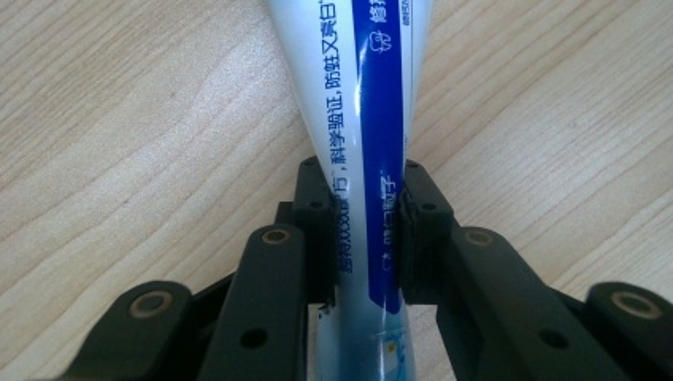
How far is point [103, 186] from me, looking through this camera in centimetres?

I'd say 11.8cm.

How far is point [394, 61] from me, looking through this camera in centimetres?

I'd say 7.8cm.

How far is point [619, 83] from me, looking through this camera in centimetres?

I'd say 12.4cm.

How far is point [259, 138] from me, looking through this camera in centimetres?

I'd say 11.9cm.

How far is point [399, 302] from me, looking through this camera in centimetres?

I'd say 8.9cm.

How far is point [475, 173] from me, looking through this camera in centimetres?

I'd say 12.6cm.

